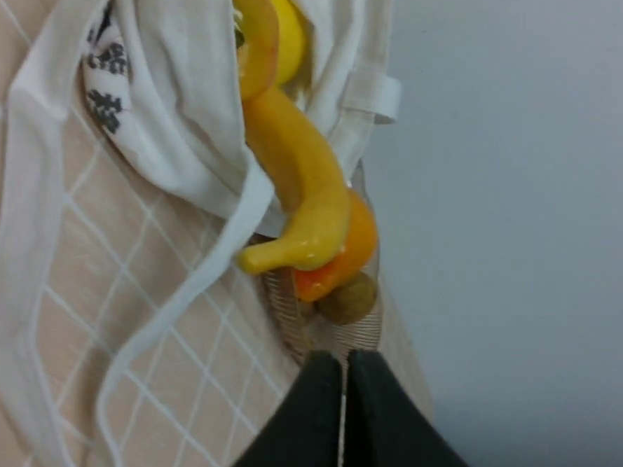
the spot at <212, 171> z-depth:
324 millimeters
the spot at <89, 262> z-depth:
298 millimeters
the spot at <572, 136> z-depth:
605 millimeters
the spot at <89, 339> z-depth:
293 millimeters
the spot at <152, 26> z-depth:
293 millimeters
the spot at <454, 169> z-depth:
659 millimeters
